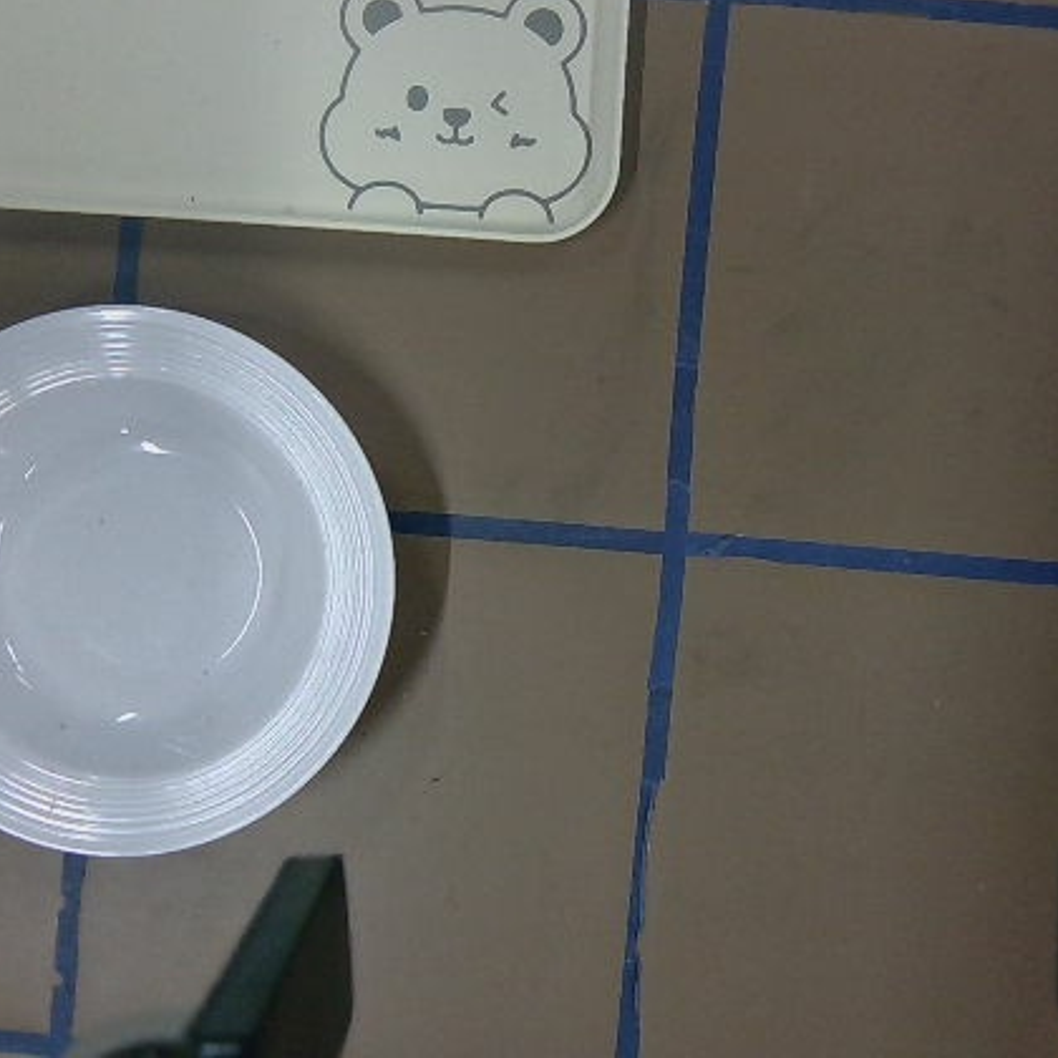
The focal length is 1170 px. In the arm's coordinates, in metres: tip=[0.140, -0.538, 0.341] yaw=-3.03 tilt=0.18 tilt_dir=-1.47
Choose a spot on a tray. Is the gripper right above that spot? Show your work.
Tray: at (366, 39)
Spot straight below the gripper: (641, 640)
Error right in the picture ≈ -0.111 m
Error up in the picture ≈ 0.260 m
Picture right, in the arm's axes = (cos(yaw), sin(yaw)) = (cos(-3.03), sin(-3.03)) = (-0.994, -0.111)
Picture up, in the arm's axes = (-sin(yaw), cos(yaw)) = (0.111, -0.994)
Move = error right * picture right + error up * picture up = -0.111 * (-0.994, -0.111) + 0.260 * (0.111, -0.994) = (0.139, -0.246) m
Target = tip + move = (0.140, -0.538) + (0.139, -0.246) = (0.279, -0.784) m
Distance to move = sqrt(0.139^2 + (-0.246)^2) = 0.283 m
Lined up (within 0.02 m)? 0.283 >= 0.02, so no
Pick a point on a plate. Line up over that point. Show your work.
Plate: at (119, 552)
Spot straight below the gripper: (641, 640)
Error right in the picture ≈ -0.222 m
Error up in the picture ≈ 0.043 m
Picture right, in the arm's axes = (cos(yaw), sin(yaw)) = (cos(-3.03), sin(-3.03)) = (-0.994, -0.111)
Picture up, in the arm's axes = (-sin(yaw), cos(yaw)) = (0.111, -0.994)
Move = error right * picture right + error up * picture up = -0.222 * (-0.994, -0.111) + 0.043 * (0.111, -0.994) = (0.225, -0.018) m
Target = tip + move = (0.140, -0.538) + (0.225, -0.018) = (0.365, -0.556) m
Distance to move = sqrt(0.225^2 + (-0.018)^2) = 0.226 m
Lined up before moving (within 0.02 m)? 0.226 >= 0.02, so no
